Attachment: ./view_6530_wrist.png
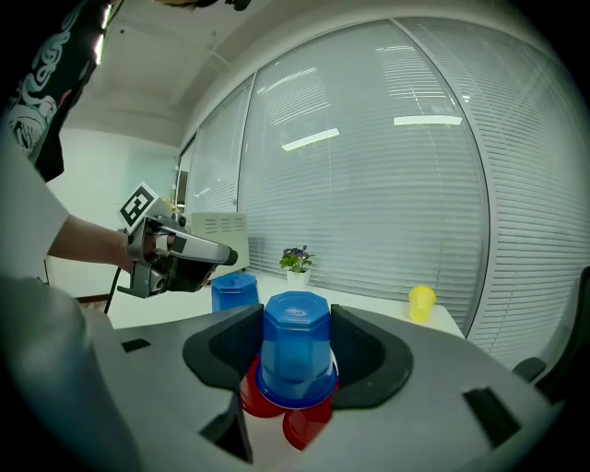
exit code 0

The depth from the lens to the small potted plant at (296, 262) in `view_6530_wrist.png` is 44.7 cm.
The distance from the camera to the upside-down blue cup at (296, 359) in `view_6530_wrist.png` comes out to 5.9 cm.
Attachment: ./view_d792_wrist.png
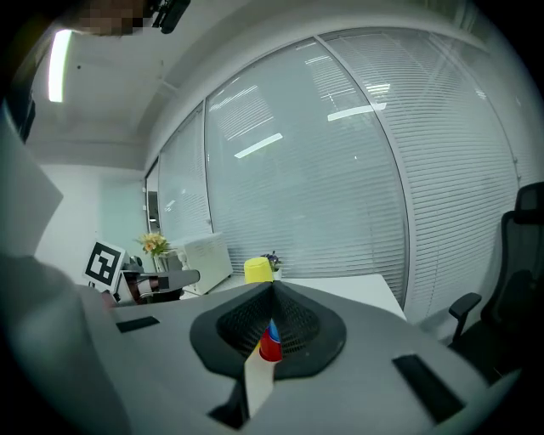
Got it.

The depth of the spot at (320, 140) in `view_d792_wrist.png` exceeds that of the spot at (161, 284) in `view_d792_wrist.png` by 37.0 cm.
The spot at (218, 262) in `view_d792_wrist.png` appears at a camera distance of 61.8 cm.
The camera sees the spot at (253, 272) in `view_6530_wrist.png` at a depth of 62.1 cm.
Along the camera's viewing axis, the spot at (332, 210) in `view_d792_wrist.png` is 52.3 cm out.
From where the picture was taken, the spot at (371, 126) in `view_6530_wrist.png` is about 38.6 cm away.
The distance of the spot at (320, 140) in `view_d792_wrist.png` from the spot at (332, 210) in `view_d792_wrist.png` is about 32.4 cm.
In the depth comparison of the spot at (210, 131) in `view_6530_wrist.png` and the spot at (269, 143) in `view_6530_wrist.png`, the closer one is the spot at (269, 143) in `view_6530_wrist.png`.
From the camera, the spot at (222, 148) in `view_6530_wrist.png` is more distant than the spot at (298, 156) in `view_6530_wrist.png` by 35.0 cm.
